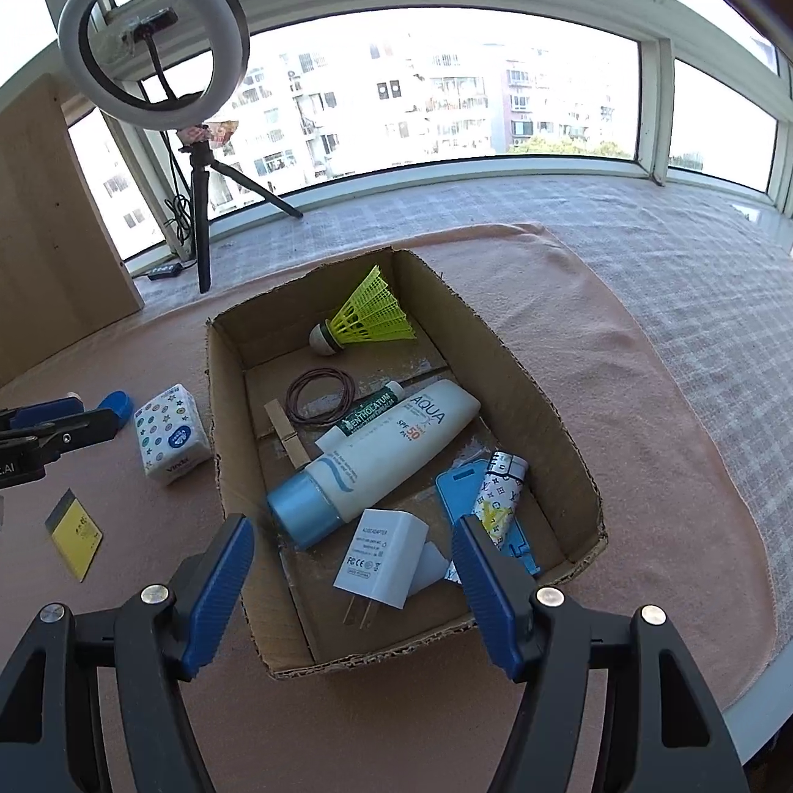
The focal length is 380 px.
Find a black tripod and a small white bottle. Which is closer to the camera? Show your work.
Black tripod: at (201, 156), depth ≈ 35.9 cm
Small white bottle: at (374, 460), depth ≈ 21.4 cm
Comparison: 21.4 < 35.9
Answer: small white bottle
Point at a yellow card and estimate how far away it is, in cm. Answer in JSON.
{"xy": [75, 534], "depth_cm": 26.8}
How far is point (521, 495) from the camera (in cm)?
20.7
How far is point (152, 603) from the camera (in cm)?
6.8
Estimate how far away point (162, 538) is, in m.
0.251
